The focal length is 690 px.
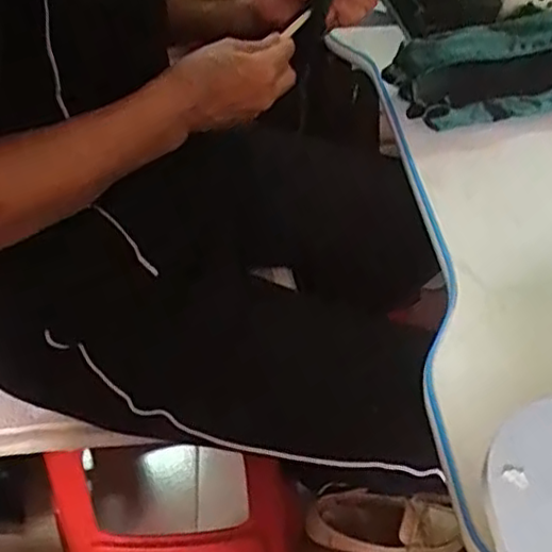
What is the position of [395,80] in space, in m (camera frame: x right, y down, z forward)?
(0.114, -0.188, 0.667)

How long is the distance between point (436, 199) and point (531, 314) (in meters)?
0.126

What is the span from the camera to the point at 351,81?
42.80 inches

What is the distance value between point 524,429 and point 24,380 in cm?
46.3

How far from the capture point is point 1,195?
1.522ft

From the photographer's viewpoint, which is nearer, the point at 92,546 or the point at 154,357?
the point at 154,357

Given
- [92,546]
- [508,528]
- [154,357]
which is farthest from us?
[92,546]

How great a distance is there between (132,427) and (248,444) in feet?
0.440

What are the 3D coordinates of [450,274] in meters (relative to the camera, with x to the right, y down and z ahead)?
(0.126, -0.001, 0.498)

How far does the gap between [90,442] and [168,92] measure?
1.129ft

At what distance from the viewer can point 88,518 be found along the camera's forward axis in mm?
886

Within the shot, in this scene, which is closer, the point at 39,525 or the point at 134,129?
the point at 134,129

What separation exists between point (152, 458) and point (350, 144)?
1.880ft

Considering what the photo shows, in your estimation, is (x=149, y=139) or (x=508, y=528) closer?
(x=508, y=528)

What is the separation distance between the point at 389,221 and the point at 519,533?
0.464 meters

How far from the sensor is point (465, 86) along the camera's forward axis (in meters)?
0.642

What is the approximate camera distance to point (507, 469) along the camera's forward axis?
0.305m

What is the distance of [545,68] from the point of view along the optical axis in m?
0.649

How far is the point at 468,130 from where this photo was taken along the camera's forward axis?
636 millimetres

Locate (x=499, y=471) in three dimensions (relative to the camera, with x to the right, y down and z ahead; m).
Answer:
(0.099, 0.087, 0.304)

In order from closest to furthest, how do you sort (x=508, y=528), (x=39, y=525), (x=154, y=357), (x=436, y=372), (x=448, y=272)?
1. (x=508, y=528)
2. (x=436, y=372)
3. (x=448, y=272)
4. (x=154, y=357)
5. (x=39, y=525)

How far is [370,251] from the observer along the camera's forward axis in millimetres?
706

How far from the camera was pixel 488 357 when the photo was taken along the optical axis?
44.9 centimetres
